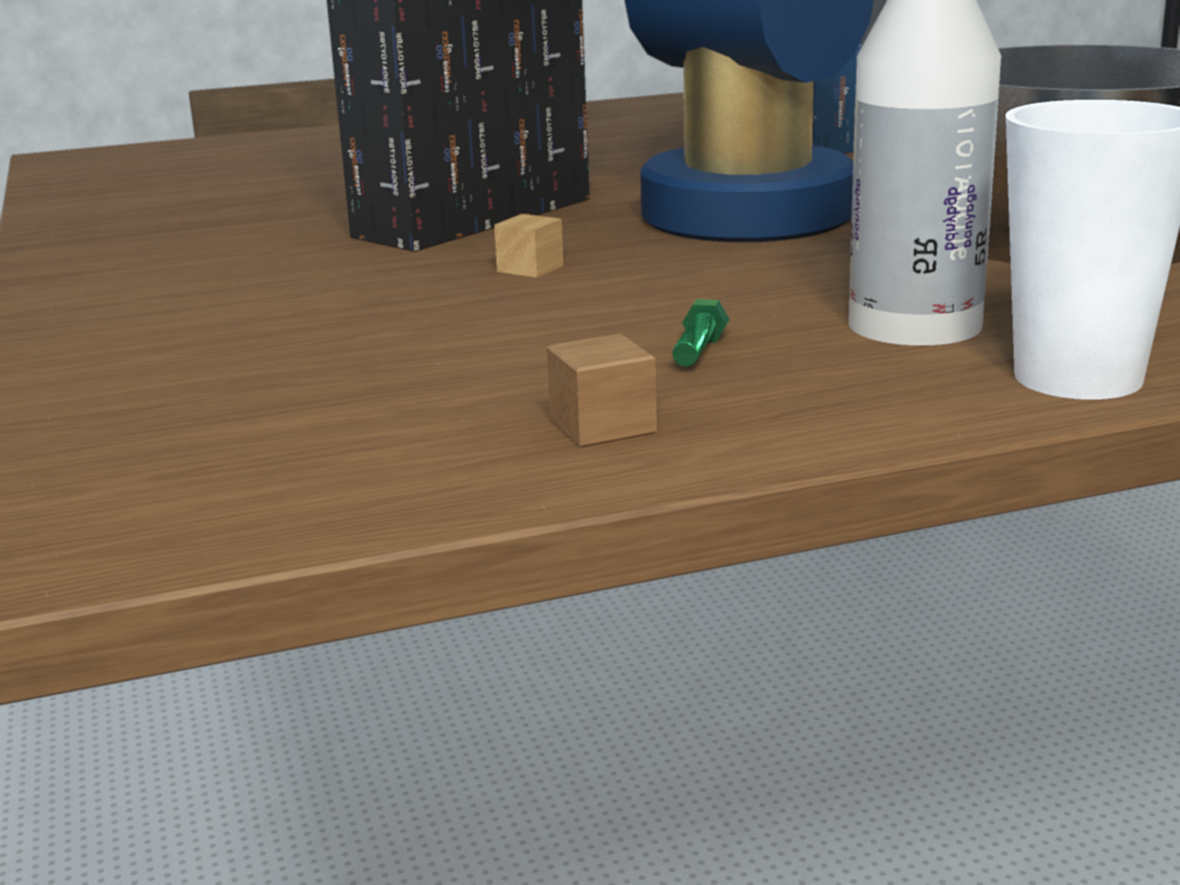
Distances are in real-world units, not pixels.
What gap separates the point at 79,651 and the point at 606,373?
0.724ft

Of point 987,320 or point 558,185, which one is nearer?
point 987,320

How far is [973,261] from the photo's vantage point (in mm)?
680

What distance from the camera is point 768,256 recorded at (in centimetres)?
84.0

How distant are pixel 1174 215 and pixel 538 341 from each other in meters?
0.289

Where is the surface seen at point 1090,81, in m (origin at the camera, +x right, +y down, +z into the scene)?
(0.307, -0.222, 0.909)

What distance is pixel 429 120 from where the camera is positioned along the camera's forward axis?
2.823 feet

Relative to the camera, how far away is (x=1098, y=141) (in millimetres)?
567

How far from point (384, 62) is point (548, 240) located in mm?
142

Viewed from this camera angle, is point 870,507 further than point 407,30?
No

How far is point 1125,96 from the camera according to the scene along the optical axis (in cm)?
75.4

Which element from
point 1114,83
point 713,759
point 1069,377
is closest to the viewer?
point 1069,377

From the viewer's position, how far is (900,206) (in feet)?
2.187

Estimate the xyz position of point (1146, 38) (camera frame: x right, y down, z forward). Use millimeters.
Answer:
(1426, -1035, 3791)

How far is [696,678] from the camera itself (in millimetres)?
1799

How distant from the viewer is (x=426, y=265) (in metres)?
0.847

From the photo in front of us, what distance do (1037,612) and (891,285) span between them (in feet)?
4.409
